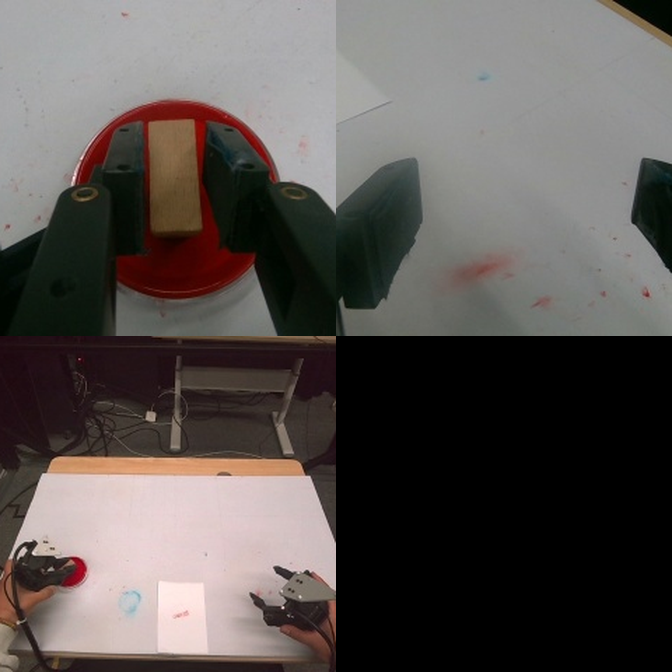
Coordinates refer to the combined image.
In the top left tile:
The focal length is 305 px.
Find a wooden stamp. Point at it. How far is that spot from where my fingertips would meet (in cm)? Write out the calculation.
Where the fingertips would meet: pixel (172, 154), depth ≈ 10.8 cm
Wooden stamp: pixel (175, 174), depth ≈ 10.0 cm
Ahead = object depth − fingertip depth = 10.0 − 10.8 = -0.8 cm
Right of the fingertips ≈ 0.1 cm
Down from the fingertips ≈ 0.7 cm
Straight-line distance = √(ahead² + right² + down²) = √((-0.8)² + 0.1² + 0.7²) = 1.1 cm
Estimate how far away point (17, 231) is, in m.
0.127
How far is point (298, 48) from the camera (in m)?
0.147
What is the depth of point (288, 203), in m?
0.070
